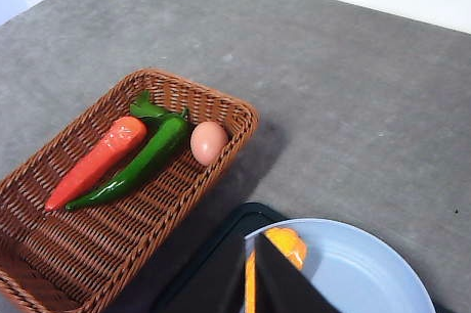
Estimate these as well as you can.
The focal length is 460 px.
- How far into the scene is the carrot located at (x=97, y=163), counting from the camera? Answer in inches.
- Maybe 20.4 in.
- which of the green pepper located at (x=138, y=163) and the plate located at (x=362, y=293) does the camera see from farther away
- The green pepper, it's more distant.
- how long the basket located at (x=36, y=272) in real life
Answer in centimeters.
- About 29.5 cm, I think.
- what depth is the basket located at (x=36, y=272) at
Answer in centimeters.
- I'd say 46.0 cm.
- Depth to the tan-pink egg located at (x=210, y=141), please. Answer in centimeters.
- Somewhere near 50.4 cm.
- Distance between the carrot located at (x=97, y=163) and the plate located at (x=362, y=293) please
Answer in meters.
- About 0.310 m.
